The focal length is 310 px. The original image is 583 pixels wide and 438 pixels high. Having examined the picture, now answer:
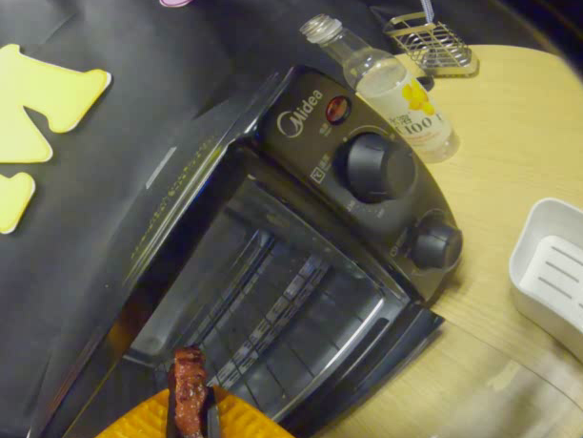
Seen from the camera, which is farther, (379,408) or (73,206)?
(73,206)

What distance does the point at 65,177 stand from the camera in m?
0.39

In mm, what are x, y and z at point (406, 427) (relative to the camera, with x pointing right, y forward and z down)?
(98, 158, 150)

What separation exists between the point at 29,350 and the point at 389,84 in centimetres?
70.2

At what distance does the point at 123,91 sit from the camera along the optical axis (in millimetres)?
422

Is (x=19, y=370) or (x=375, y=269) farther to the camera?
(x=19, y=370)

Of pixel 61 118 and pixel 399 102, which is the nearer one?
pixel 399 102

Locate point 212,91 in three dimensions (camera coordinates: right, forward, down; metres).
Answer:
(-0.114, 0.485, -0.258)

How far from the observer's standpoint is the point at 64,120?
383 millimetres

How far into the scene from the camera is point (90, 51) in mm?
386

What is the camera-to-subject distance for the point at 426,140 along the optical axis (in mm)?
289

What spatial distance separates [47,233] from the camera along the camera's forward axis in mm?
379

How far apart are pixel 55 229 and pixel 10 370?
0.35 metres

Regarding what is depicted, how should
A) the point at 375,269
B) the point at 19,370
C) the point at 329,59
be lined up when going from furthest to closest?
the point at 329,59, the point at 19,370, the point at 375,269

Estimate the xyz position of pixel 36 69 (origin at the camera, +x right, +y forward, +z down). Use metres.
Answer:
(-0.396, 0.345, -0.344)

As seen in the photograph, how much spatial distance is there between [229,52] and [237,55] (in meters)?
0.02

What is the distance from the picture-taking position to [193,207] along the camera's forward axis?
0.383 feet

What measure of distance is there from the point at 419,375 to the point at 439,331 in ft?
0.12

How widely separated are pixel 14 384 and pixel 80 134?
1.891 ft

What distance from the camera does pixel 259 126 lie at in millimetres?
117

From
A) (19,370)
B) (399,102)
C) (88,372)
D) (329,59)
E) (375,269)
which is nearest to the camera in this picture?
(88,372)

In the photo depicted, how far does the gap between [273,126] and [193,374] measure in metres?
0.12

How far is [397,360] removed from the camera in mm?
196
